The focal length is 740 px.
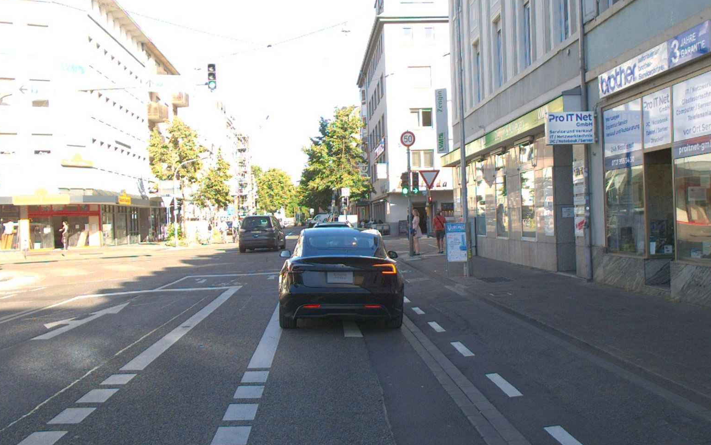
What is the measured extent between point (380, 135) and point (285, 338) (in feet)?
184

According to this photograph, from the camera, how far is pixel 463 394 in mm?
6803

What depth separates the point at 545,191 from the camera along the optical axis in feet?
59.2

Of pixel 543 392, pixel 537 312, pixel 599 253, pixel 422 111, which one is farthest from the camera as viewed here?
pixel 422 111

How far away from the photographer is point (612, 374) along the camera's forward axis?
699 centimetres

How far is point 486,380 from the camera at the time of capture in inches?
292

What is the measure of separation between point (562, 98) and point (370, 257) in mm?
7114

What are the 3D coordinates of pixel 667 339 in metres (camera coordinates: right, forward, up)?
(3.56, 8.40, -1.27)

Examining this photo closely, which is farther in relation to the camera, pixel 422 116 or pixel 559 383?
pixel 422 116

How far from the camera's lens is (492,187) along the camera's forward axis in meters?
28.5

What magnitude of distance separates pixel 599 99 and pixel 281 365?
9284 millimetres

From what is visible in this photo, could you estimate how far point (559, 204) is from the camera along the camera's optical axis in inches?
685

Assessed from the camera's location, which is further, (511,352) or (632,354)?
(511,352)

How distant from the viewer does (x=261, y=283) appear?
19.8 meters

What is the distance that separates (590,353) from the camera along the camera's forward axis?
8.15 meters

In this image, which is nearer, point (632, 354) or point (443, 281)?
point (632, 354)

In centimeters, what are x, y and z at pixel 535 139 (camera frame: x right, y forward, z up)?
(459, 1887, 201)

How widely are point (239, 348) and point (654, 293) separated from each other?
7167 millimetres

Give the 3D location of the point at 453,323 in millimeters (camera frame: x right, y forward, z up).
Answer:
(1491, 11258, -1469)

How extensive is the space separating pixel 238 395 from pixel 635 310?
6556mm

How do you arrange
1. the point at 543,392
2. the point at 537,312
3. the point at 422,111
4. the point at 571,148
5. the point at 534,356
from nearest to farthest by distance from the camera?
1. the point at 543,392
2. the point at 534,356
3. the point at 537,312
4. the point at 571,148
5. the point at 422,111

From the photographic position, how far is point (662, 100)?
471 inches

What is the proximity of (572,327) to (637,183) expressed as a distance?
6055 mm
